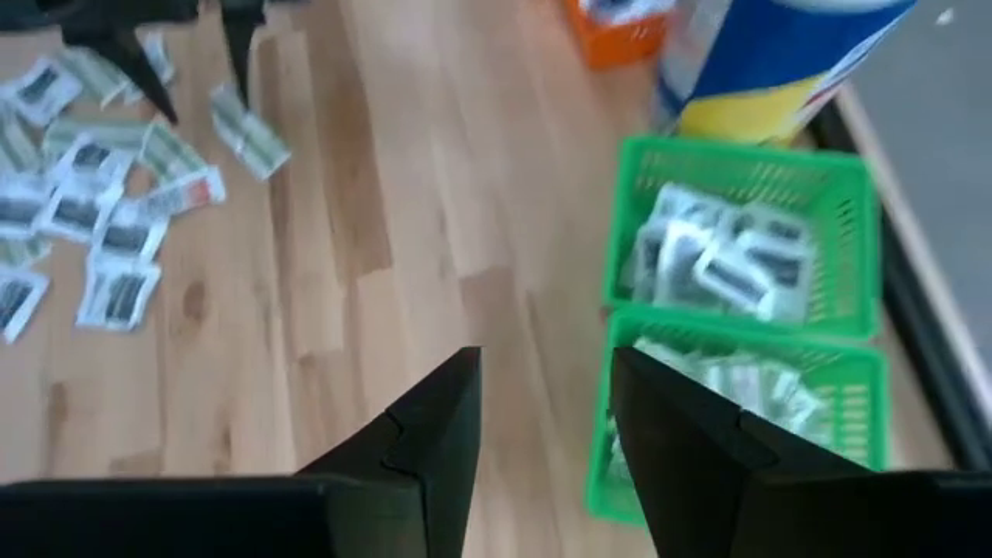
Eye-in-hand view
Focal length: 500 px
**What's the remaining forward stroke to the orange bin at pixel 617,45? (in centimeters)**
roughly 31.5 centimeters

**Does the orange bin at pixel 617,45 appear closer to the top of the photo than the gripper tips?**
yes

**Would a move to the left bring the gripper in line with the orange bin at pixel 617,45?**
no

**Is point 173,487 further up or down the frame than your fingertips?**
down

